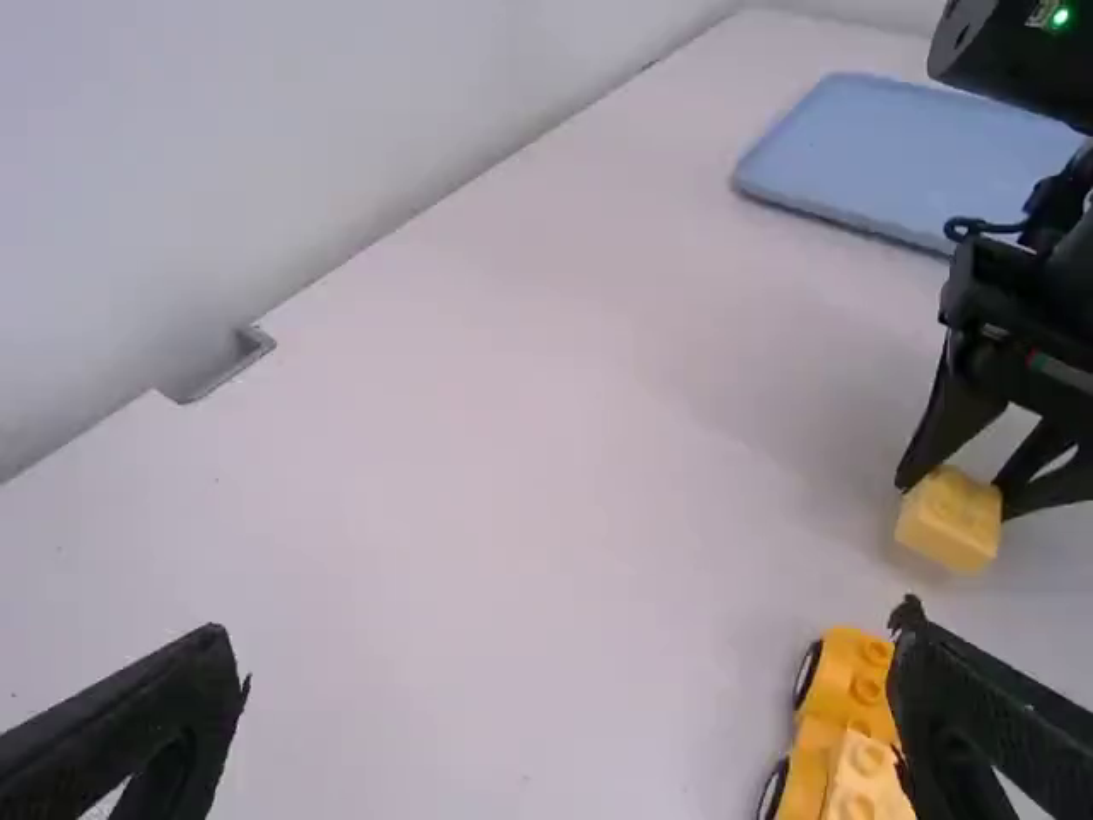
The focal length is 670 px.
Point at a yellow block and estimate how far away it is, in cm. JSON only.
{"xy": [952, 521], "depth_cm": 27.2}
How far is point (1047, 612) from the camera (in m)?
0.286
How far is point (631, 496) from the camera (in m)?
0.329
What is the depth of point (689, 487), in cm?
33.2
